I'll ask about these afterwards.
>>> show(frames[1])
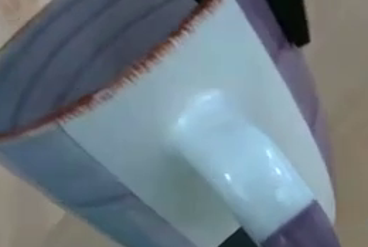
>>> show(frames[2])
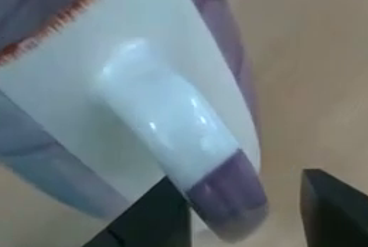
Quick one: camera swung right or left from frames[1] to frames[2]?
right
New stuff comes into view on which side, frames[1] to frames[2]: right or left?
right
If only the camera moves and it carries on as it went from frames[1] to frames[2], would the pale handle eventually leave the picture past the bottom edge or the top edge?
the top edge
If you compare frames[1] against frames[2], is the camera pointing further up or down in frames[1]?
up
